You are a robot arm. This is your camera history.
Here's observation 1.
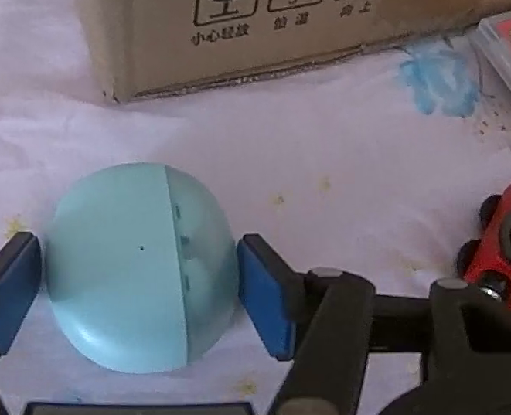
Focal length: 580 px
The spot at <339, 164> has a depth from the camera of 191 millimeters.
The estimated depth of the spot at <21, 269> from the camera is 123 millimeters.
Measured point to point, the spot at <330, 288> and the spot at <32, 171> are 107 millimeters apart.
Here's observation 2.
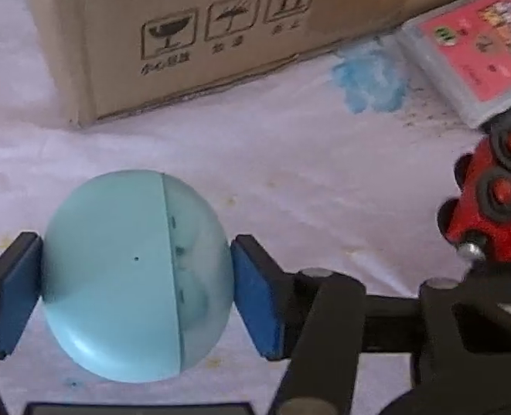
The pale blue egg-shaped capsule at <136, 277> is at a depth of 138 millimeters.
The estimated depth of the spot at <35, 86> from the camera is 213 millimeters.
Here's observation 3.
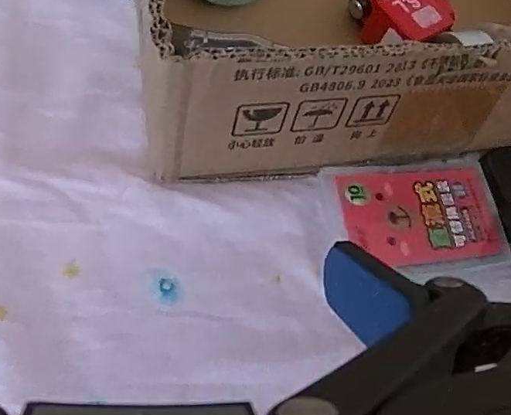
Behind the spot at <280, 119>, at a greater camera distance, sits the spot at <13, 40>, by 45 millimeters.
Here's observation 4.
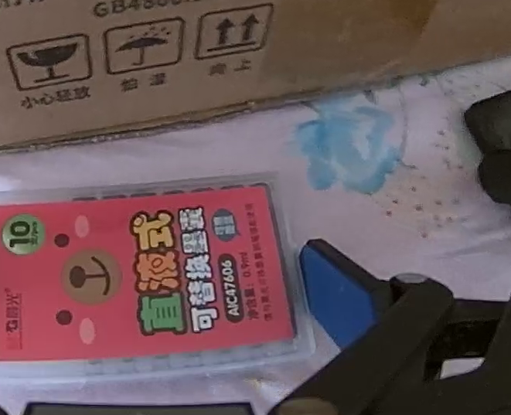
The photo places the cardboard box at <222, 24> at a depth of 139 millimeters.
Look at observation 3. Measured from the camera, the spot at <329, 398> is 69 millimeters away.
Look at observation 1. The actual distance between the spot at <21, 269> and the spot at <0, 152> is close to 62 millimeters.
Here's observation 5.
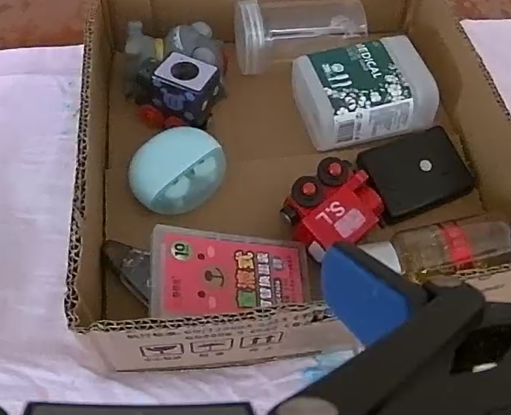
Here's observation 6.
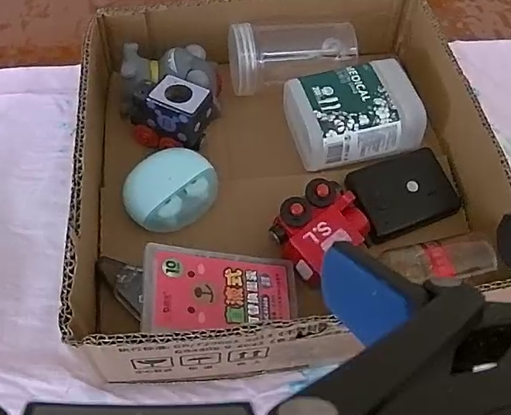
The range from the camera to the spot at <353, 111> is 362 millimeters.
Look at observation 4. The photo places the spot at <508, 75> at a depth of 219 millimeters.
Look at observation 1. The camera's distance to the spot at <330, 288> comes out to 104 millimeters.
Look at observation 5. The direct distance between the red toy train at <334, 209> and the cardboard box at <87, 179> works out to 135 millimeters.
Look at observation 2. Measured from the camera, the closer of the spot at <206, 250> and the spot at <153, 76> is the spot at <206, 250>.
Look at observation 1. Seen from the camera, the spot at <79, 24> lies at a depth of 196 millimeters.
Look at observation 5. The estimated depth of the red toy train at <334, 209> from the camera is 318 millimeters.
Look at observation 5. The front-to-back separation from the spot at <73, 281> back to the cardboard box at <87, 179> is 39 millimeters.
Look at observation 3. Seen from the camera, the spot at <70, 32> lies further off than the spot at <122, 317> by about 63 millimeters.
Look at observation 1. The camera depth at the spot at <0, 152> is 168 millimeters.
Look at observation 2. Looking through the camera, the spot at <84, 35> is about 164 millimeters away.
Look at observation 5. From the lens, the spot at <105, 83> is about 375 millimeters away.
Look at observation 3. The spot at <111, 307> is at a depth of 210 millimeters.
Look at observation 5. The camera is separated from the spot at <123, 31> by 395 millimeters.
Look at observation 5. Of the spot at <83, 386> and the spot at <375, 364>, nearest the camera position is the spot at <375, 364>.
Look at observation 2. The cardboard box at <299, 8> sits 205 millimeters from the camera.
